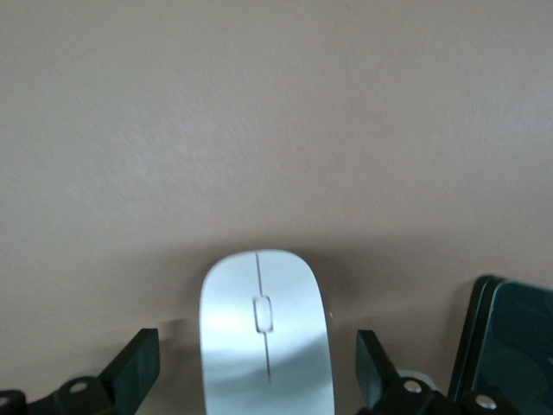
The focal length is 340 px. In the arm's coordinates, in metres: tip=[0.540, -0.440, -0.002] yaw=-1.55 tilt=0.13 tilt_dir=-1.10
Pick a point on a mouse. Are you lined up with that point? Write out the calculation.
Mouse: pixel (263, 336)
Where the gripper would land: (258, 337)
Error right in the image ≈ 0.002 m
Error up in the image ≈ 0.007 m
Image right, in the arm's axes = (cos(yaw), sin(yaw)) = (cos(-1.55), sin(-1.55)) = (0.021, -1.000)
Image up, in the arm's axes = (-sin(yaw), cos(yaw)) = (1.000, 0.021)
Move = error right · image right + error up · image up = 0.002 · (0.021, -1.000) + 0.007 · (1.000, 0.021) = (0.007, -0.002) m
New position = tip + move = (0.540, -0.440) + (0.007, -0.002) = (0.547, -0.442) m
Distance to move = √(0.007² + (-0.002)²) = 0.007 m
Lined up (within 0.02 m)? 0.007 < 0.02, so yes
